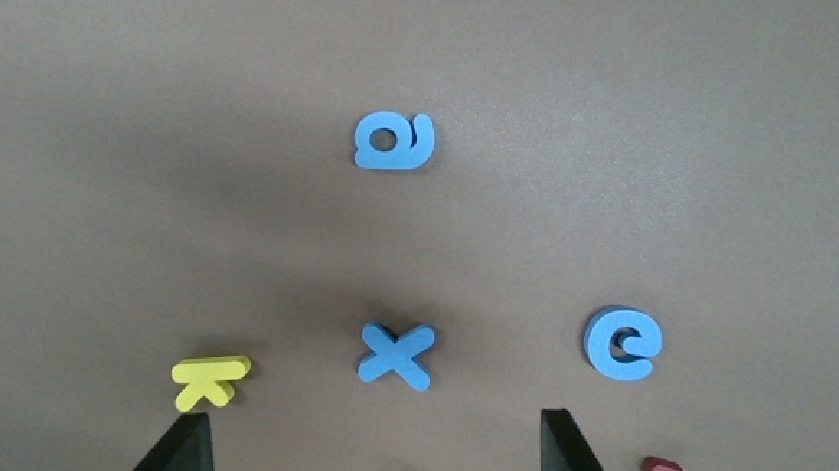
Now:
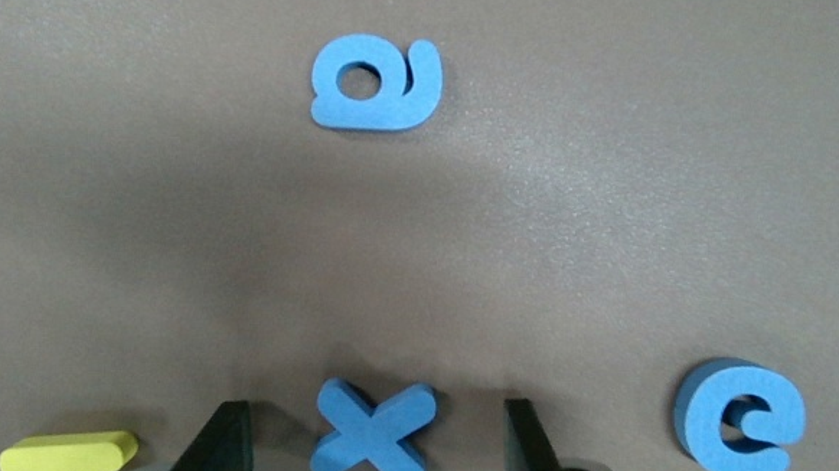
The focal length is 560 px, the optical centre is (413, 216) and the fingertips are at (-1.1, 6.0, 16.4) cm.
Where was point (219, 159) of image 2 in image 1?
[300, 186]
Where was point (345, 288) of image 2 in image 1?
[377, 265]
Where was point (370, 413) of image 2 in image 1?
[394, 341]
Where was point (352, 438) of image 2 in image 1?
[383, 357]
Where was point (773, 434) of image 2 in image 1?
[642, 351]
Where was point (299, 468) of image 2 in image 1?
[351, 375]
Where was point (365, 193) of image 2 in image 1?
[388, 207]
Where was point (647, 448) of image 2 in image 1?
[568, 362]
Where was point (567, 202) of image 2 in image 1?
[514, 209]
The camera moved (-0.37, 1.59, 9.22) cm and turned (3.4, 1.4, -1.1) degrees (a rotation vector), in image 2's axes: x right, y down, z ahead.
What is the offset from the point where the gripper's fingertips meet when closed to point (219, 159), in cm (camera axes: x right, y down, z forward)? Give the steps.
Same point in image 1: (300, 186)
Lens distortion: small
Corrected for the turn = (300, 186) rotated by (-3.4, -1.4, 1.1) degrees = (286, 217)
Disparity in x = 286 - 219 = 67 px
Pixels from centre = 286 - 413 = -127 px
Depth = (focal length * move right - pixels from centre * move ahead) / disparity = (560 * (-0.37) - (-127) * 9.22) / 67 = (-207.2 - (-1170.94)) / 67 = 963.74 / 67 = 14.4 cm
Right of the camera = (x - centre x) * depth / focal length = (219 - 413) * 14.4 / 560 = -5.0 cm
Down from the camera = (y - centre y) * depth / focal length = (159 - 216) * 14.4 / 560 = -1.5 cm
From the fingertips = (right, down, depth) - fingertips = (-5.0, -1.5, 14.4) - (-1.1, 6.0, 16.4) = (-3.9, -7.5, -2.0) cm
Between the fingers? no
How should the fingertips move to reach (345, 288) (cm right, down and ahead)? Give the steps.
Same point in image 1: (377, 265)
Lens distortion: small
Corrected for the turn = (377, 265) rotated by (-3.4, -1.4, 1.1) degrees = (362, 298)
Disparity in x = 362 - 345 = 17 px
Pixels from centre = 362 - 413 = -51 px
Depth = (focal length * move right - pixels from centre * move ahead) / disparity = (560 * (-0.37) - (-51) * 9.22) / 17 = (-207.2 - (-470.22)) / 17 = 263.02 / 17 = 15.5 cm
Right of the camera = (x - centre x) * depth / focal length = (345 - 413) * 15.5 / 560 = -1.9 cm
Down from the camera = (y - centre y) * depth / focal length = (288 - 216) * 15.5 / 560 = 2.0 cm
From the fingertips = (right, down, depth) - fingertips = (-1.9, 2.0, 15.5) - (-1.1, 6.0, 16.4) = (-0.8, -4.0, -0.9) cm
Between the fingers? no
